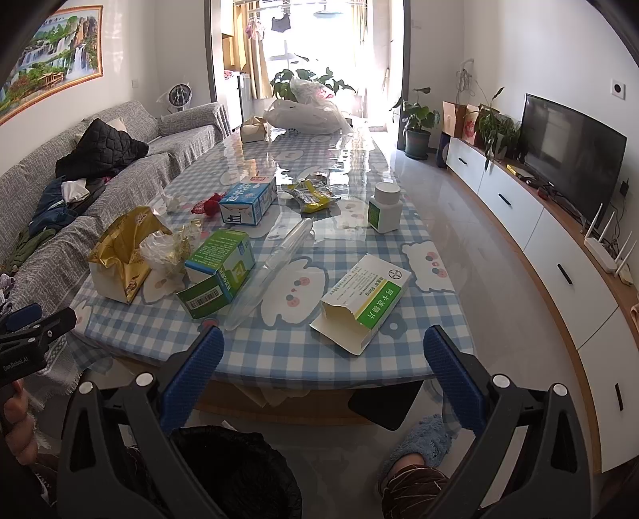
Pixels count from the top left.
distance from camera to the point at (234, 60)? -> Around 260.1 centimetres.
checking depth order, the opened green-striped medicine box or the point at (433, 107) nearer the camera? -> The opened green-striped medicine box.
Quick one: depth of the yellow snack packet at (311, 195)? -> Around 43.6 centimetres.
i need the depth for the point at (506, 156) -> Around 113.0 centimetres.
